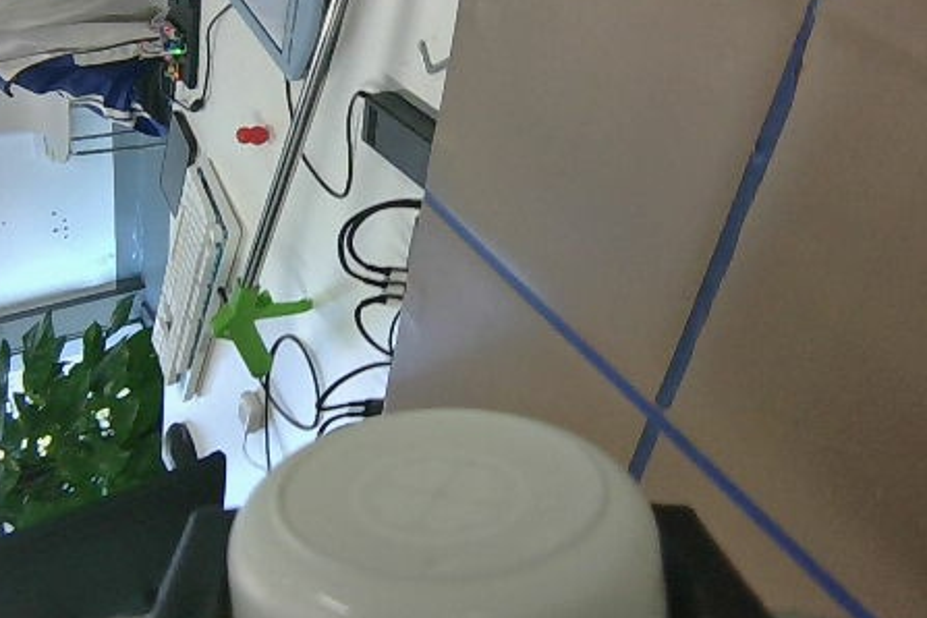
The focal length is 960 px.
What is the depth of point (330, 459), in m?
0.141
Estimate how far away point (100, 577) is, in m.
1.002
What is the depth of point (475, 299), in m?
0.675
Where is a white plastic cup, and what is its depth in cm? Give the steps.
Position in the image: (428, 556)
Endpoints: (229, 556), (658, 556)
Size in pixels = 658 - 229 = 429 px
Actual size ≈ 5.5 cm
Depth = focal length * actual size / size in pixels = 960 * 5.5 / 429 = 12.3 cm
